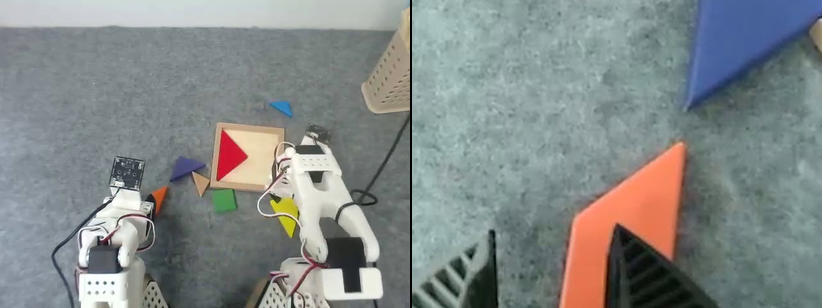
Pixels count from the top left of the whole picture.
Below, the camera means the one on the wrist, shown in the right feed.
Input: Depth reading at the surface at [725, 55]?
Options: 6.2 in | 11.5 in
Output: 6.2 in
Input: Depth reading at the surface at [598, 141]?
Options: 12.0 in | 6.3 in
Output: 6.3 in
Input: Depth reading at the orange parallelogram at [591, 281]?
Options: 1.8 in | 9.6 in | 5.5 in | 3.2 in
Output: 5.5 in
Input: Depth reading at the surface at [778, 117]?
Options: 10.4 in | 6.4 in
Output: 6.4 in
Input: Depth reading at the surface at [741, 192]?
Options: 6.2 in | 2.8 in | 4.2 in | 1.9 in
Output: 6.2 in
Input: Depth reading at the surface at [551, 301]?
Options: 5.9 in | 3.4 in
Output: 5.9 in
